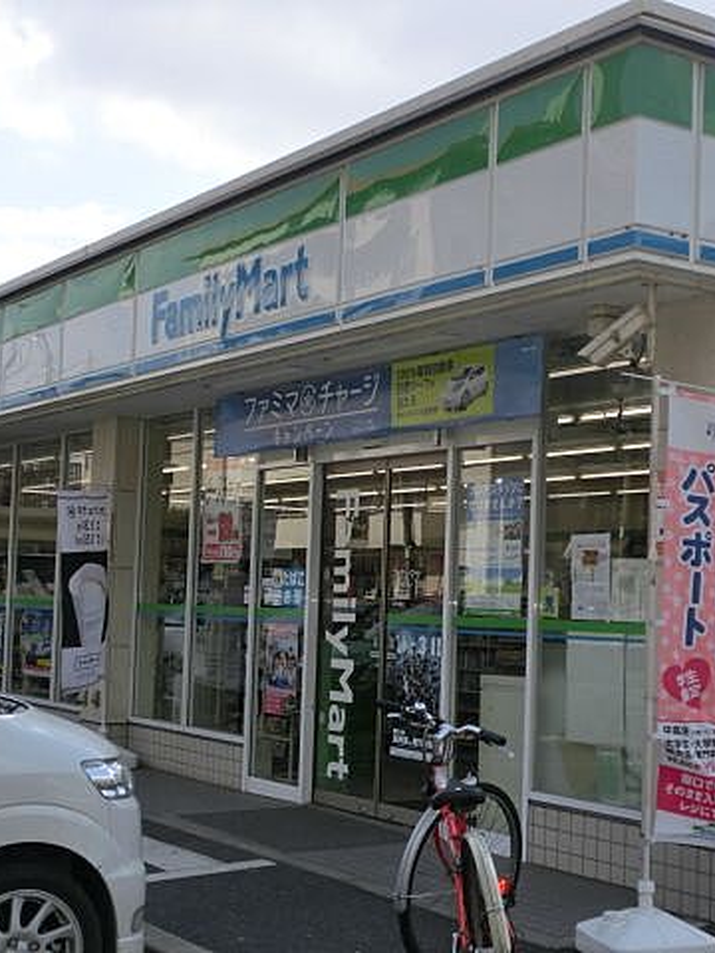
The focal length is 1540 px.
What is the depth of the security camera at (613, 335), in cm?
736.5
